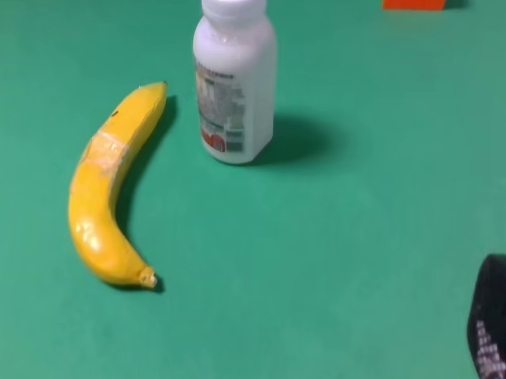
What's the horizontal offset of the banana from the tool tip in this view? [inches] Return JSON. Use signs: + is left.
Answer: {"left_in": 2.4}
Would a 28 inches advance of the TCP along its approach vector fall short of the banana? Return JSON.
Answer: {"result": false}
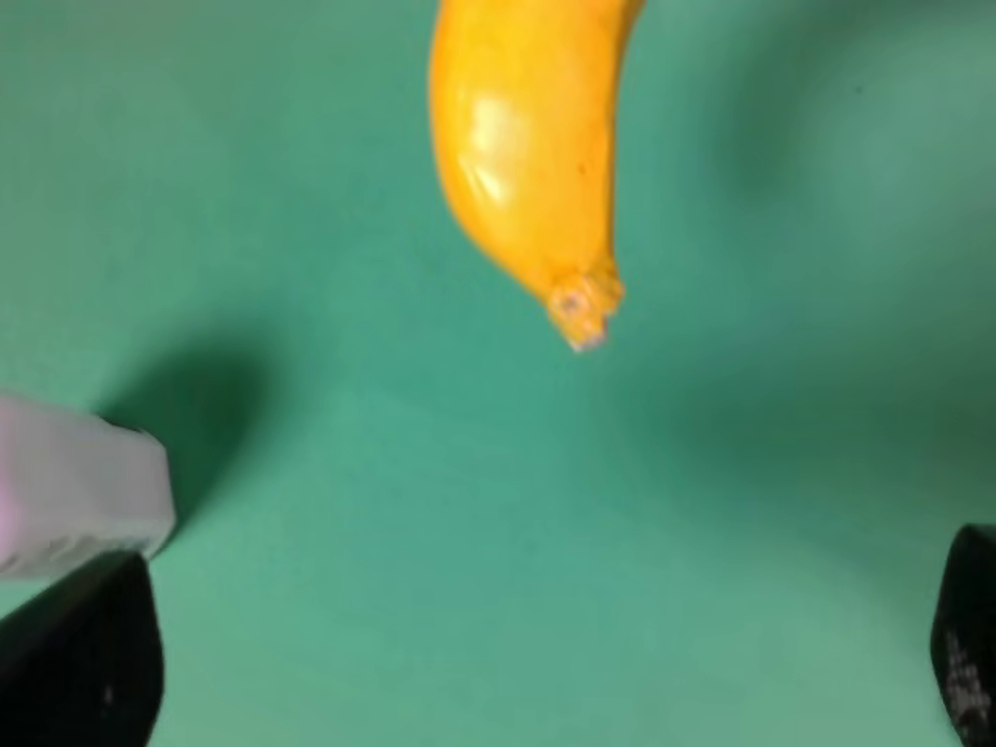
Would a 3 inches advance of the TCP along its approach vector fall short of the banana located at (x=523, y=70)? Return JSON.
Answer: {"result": false}
